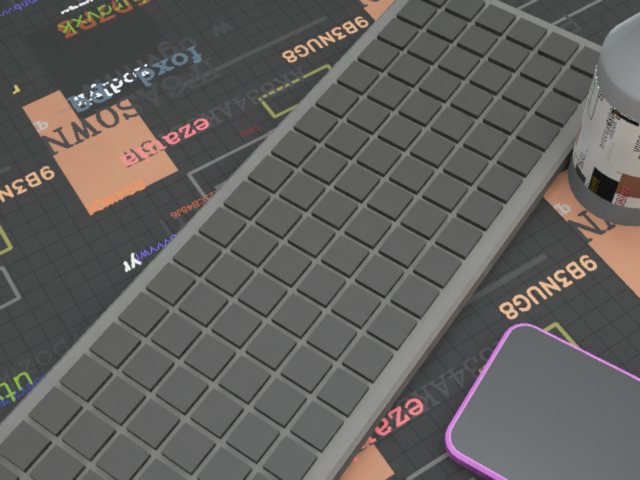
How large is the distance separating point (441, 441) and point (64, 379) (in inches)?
6.44

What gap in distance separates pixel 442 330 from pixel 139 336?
135 mm

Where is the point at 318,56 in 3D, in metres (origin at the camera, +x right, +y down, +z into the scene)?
(-0.001, -0.101, 0.570)

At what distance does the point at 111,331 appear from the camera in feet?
1.501

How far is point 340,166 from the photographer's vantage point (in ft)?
1.658

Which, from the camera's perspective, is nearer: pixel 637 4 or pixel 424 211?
pixel 424 211

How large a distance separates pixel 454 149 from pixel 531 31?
9.0cm

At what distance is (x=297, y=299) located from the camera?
1.523 ft

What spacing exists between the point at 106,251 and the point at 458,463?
0.642 ft

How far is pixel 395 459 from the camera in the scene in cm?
43.9

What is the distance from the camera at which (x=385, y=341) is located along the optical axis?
1.481 feet

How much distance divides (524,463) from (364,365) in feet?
0.254

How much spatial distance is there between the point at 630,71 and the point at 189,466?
0.245 metres

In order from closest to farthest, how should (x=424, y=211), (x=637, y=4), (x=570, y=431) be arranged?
(x=570, y=431) < (x=424, y=211) < (x=637, y=4)

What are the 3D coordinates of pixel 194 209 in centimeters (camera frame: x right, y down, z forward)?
(-6.2, -1.5, 51.4)

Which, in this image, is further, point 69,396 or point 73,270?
point 73,270

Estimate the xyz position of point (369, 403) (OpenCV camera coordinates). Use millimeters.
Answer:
(21, 69, 438)

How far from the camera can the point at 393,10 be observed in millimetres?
568

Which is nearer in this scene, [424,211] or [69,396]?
[69,396]

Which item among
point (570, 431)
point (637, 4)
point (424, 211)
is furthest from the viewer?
point (637, 4)

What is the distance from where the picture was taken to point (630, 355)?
0.463m

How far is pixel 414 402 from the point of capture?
1.486 ft

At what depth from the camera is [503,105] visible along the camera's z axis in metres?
0.524
